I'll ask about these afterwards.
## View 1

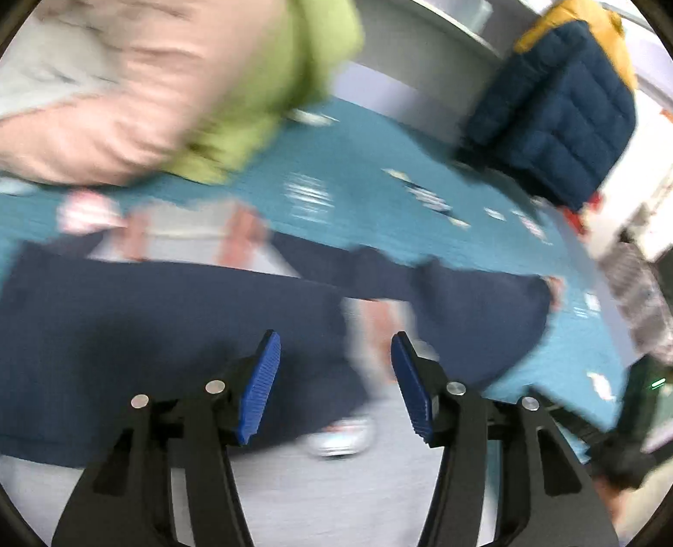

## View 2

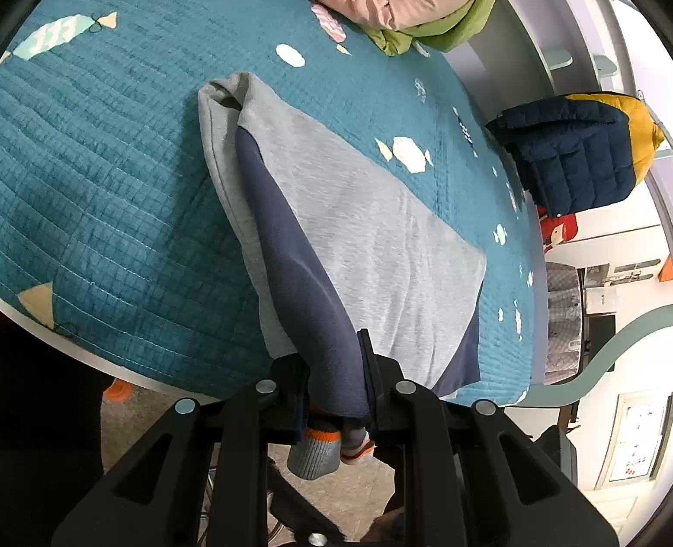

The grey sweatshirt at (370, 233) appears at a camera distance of 22.7cm.
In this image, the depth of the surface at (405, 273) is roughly 26.2cm.
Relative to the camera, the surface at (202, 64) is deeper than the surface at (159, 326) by 2.3cm.
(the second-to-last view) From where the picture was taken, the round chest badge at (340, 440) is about 15.7cm away.
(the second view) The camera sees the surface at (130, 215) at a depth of 12.8cm.
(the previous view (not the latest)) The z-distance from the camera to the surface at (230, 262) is 20.5cm.
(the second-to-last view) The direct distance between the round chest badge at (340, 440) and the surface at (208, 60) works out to 33.3cm.
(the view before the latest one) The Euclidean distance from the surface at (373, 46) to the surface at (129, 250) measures 81.9cm.
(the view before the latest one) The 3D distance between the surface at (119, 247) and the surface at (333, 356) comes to 19.8cm.
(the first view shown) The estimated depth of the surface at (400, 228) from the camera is 34.5cm.
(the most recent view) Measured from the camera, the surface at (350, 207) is 21.1cm away.
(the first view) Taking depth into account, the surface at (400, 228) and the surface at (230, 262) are 22.7cm apart.
